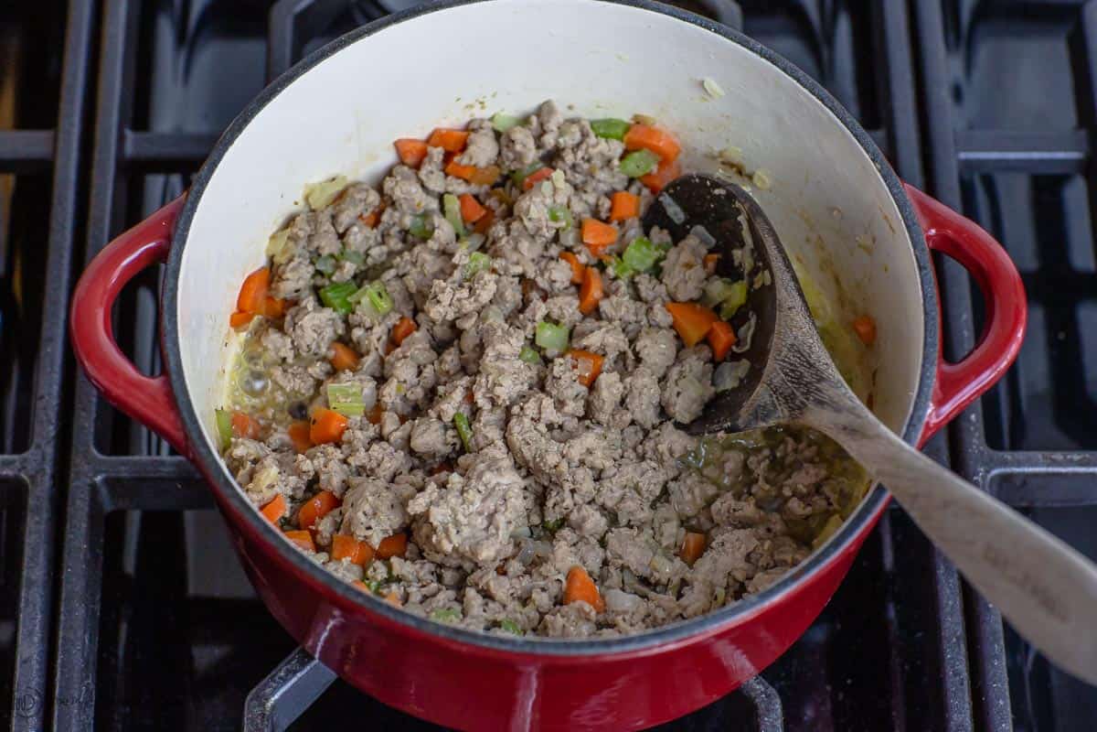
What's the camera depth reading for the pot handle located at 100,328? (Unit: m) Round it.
0.57 m
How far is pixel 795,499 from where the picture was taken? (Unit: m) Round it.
0.62 m
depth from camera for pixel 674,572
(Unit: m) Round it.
0.60 m
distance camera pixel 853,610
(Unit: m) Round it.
0.66 m
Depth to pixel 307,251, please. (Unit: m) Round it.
0.67 m
